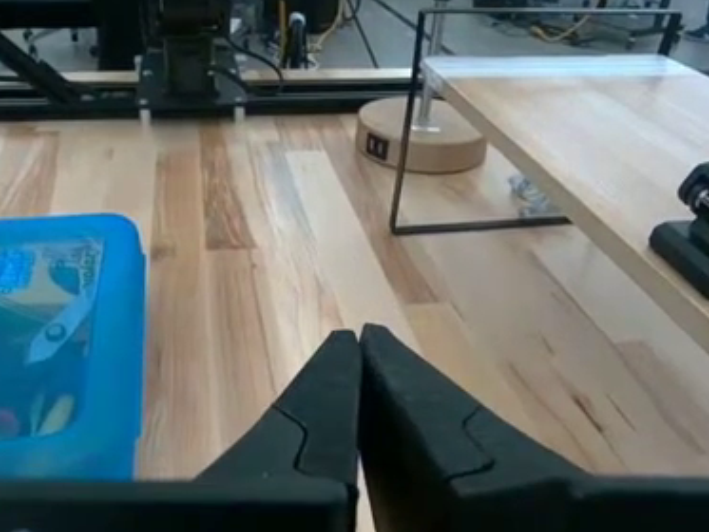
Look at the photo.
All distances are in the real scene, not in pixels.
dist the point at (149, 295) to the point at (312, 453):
38.6 centimetres
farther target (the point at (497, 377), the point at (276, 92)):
The point at (276, 92)
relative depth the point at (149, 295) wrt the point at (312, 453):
36.0 centimetres
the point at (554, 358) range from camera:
41.3 centimetres
